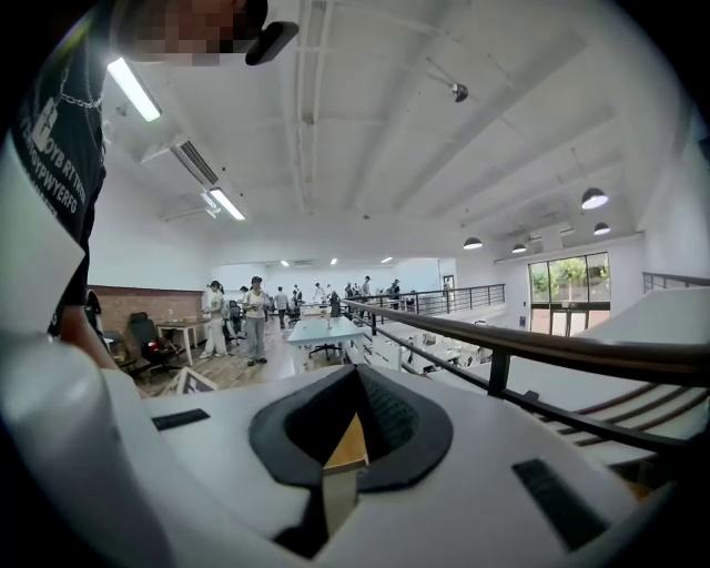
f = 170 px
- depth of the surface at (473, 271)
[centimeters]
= 556.2
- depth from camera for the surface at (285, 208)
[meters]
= 4.171
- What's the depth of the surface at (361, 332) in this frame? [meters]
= 1.868
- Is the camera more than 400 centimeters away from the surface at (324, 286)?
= yes
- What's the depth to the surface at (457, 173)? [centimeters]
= 318.9
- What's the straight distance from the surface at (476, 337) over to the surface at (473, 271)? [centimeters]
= 634.7
